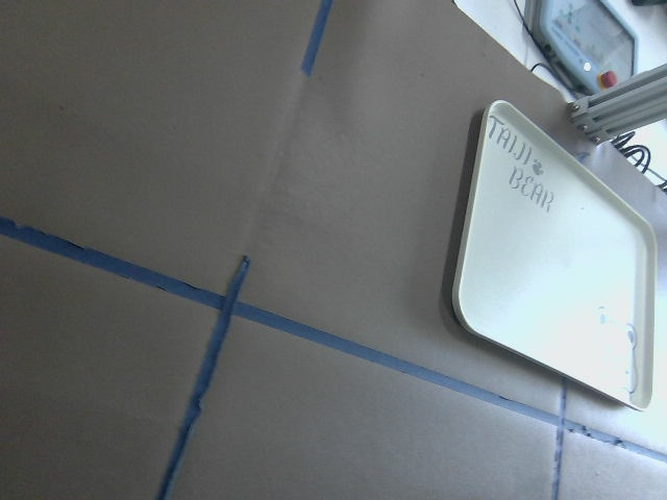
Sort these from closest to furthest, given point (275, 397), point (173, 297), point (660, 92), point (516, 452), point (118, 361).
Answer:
point (118, 361) → point (173, 297) → point (275, 397) → point (516, 452) → point (660, 92)

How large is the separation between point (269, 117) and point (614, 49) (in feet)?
2.847

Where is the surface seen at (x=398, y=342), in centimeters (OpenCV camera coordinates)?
(5.5, 7.7, 41.5)

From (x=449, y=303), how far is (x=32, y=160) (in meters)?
0.349

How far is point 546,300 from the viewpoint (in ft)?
1.778

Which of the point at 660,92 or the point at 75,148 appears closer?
the point at 75,148

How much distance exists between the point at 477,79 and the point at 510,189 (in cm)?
12.7

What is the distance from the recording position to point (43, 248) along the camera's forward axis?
0.915 ft

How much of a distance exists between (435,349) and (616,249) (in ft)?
1.215

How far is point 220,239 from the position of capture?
34.0 cm

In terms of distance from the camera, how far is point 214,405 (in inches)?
12.54

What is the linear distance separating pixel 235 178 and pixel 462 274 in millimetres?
229

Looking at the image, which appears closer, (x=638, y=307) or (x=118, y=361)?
(x=118, y=361)

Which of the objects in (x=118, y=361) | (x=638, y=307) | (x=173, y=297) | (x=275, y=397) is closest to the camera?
(x=118, y=361)

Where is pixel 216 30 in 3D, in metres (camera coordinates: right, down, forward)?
(-0.089, -0.168, 0.366)

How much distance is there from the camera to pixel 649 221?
721 millimetres

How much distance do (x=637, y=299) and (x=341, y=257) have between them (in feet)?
1.608

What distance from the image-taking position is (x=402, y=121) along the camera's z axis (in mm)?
462

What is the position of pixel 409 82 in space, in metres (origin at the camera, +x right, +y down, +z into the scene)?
(0.074, -0.167, 0.476)

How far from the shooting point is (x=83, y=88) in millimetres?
306

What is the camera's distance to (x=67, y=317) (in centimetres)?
28.0

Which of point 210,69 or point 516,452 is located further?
point 516,452

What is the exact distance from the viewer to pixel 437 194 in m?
0.472
